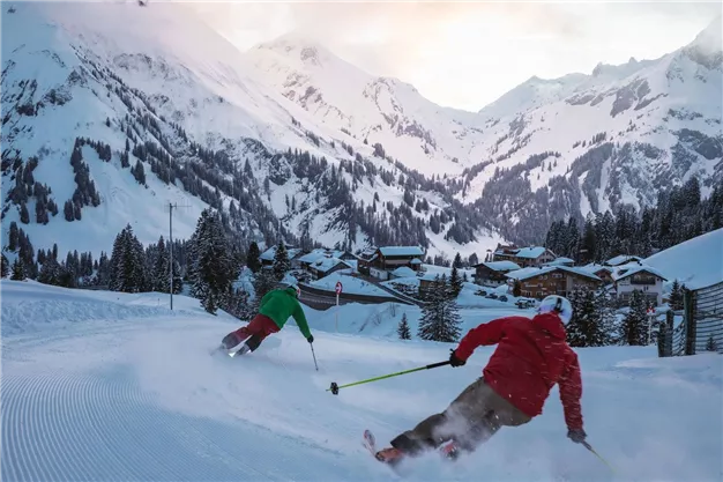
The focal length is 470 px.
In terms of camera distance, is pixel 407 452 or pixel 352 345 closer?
pixel 407 452

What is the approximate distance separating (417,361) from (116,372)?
6.14 m

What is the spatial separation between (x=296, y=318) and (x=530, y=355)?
18.1 ft

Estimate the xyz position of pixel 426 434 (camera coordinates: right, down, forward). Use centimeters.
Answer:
(65, 194, 470)

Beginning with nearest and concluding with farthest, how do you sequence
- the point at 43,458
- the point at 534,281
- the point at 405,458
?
1. the point at 43,458
2. the point at 405,458
3. the point at 534,281

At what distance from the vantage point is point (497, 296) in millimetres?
78125

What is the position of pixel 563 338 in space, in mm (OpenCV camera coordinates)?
(2043, 983, 4746)

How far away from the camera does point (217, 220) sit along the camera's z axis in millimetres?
47938

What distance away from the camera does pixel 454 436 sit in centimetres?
471

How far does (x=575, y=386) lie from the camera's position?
4840 millimetres

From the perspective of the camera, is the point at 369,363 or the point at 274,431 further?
the point at 369,363

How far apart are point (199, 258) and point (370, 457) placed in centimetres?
4387

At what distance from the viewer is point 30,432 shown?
4.31 meters

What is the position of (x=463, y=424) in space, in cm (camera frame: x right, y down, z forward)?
(103, 185, 472)

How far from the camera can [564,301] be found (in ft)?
16.2

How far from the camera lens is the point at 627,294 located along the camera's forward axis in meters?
75.4

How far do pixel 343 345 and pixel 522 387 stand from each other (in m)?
8.26

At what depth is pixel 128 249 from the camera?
5447 cm

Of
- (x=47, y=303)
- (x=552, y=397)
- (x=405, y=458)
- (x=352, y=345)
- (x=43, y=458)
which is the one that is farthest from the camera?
(x=47, y=303)

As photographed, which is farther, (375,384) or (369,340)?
(369,340)

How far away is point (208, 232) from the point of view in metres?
45.4

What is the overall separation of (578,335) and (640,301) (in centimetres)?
1086

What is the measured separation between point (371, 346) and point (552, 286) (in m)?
71.1
